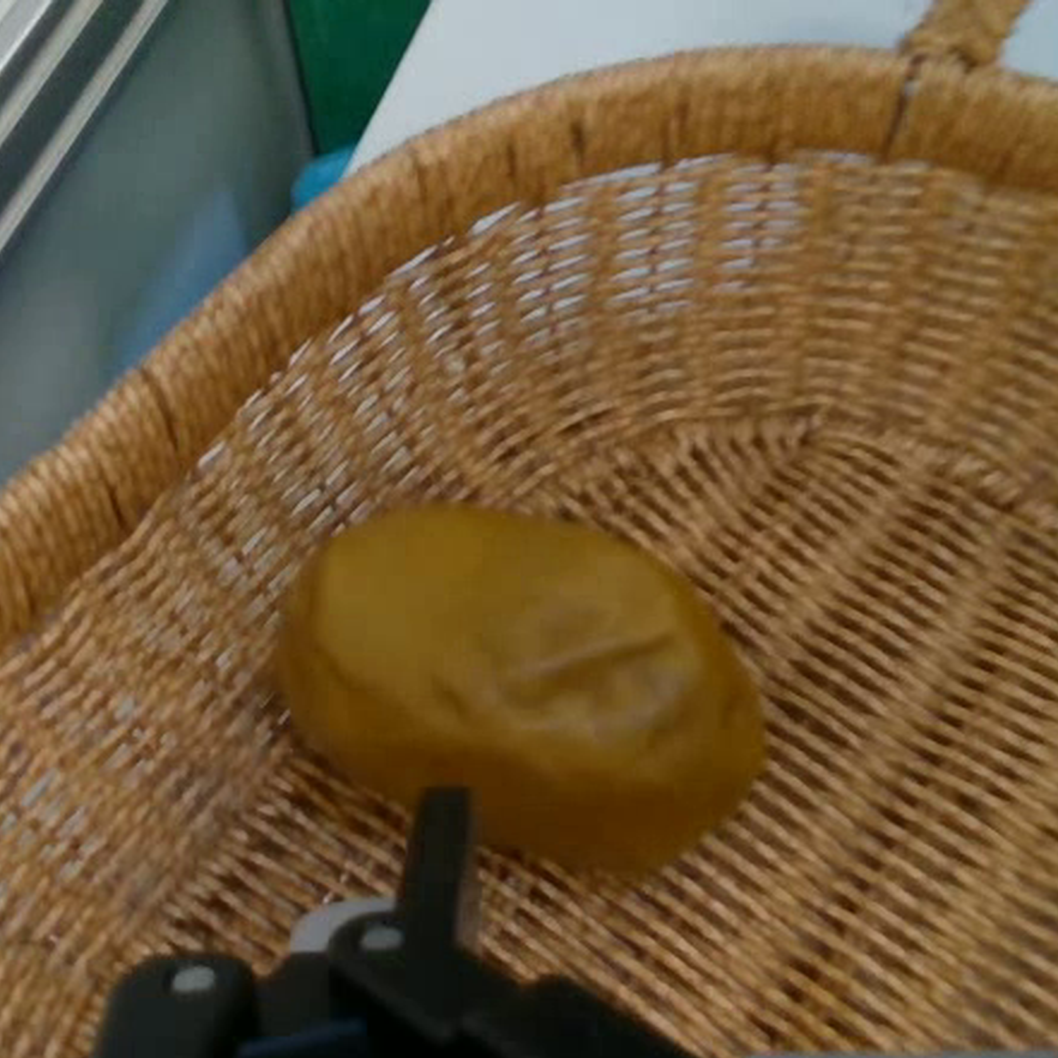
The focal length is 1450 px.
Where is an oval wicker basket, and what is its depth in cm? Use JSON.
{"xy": [44, 517], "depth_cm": 25.2}
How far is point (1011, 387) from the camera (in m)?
0.328
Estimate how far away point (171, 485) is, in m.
0.275
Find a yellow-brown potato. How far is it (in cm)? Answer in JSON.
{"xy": [521, 682], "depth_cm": 24.5}
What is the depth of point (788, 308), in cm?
33.4
